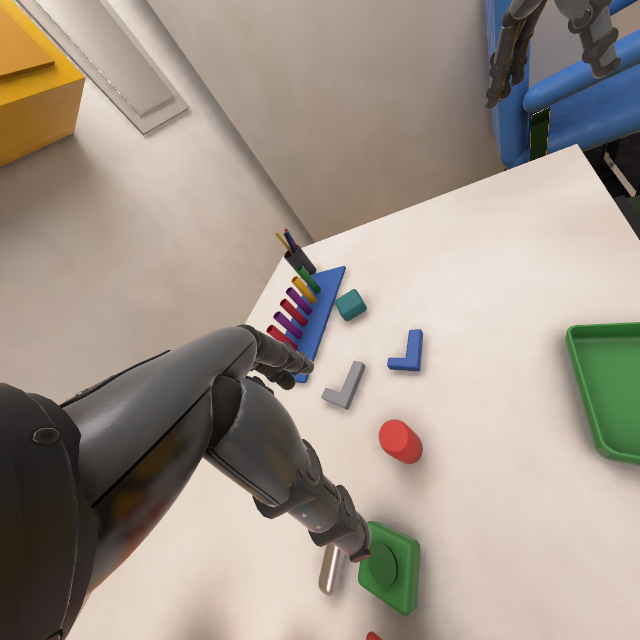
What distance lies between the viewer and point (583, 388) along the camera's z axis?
23.5 centimetres

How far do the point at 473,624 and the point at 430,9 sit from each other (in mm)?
1835

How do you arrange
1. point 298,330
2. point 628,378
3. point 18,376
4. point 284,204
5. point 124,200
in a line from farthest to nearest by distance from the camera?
point 284,204
point 124,200
point 18,376
point 298,330
point 628,378

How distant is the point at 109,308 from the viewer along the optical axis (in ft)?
3.629

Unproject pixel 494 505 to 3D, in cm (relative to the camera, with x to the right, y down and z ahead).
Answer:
(18.6, 19.8, 24.1)

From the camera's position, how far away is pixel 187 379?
0.226ft

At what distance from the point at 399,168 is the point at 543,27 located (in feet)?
2.369

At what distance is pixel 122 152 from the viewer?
1.200m

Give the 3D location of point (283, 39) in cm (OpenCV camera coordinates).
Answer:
(-19.2, -147.2, 118.4)

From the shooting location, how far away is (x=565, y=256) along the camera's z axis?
35.0cm

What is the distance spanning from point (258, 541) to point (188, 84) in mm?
2382

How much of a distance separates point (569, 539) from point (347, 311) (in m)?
0.405

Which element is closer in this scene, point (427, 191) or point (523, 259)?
point (523, 259)

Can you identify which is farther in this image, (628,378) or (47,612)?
(628,378)

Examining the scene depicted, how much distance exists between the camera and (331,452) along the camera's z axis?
1.212 feet

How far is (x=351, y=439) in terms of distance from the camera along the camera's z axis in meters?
0.364

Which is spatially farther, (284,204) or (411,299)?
(284,204)

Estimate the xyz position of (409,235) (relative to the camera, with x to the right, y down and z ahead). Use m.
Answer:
(0.235, -0.222, 0.593)

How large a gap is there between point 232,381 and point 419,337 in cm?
36.4

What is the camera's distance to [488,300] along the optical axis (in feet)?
1.231

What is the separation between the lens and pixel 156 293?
1.267 meters

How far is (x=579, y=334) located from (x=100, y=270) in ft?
5.327

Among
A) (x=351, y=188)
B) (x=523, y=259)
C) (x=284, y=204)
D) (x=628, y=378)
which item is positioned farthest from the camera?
(x=284, y=204)
